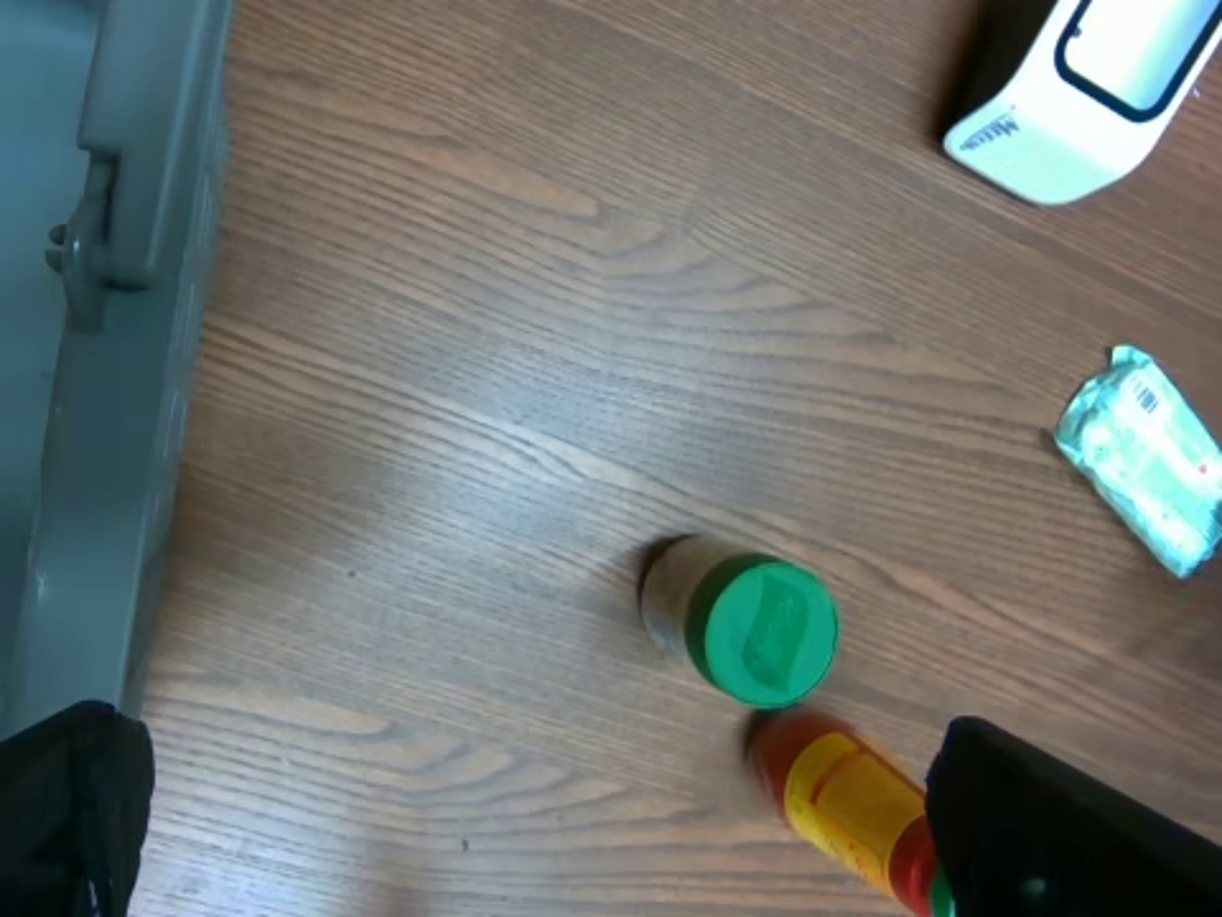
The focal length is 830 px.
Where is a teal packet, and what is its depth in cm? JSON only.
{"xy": [1131, 434], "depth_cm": 48.1}
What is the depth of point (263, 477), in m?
0.40
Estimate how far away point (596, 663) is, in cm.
43.7
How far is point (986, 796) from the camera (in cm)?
8.5
